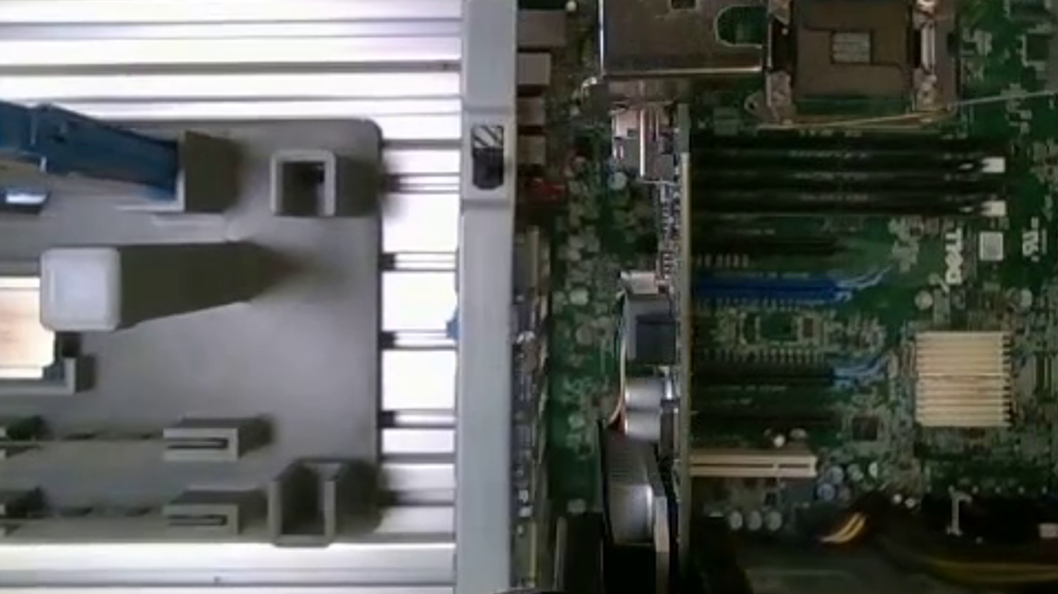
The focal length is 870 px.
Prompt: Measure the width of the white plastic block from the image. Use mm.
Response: 28

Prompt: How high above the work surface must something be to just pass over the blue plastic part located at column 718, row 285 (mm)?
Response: 24

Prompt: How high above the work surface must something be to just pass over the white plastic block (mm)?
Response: 145

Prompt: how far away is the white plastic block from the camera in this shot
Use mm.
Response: 291

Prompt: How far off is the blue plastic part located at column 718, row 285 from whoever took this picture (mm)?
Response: 415

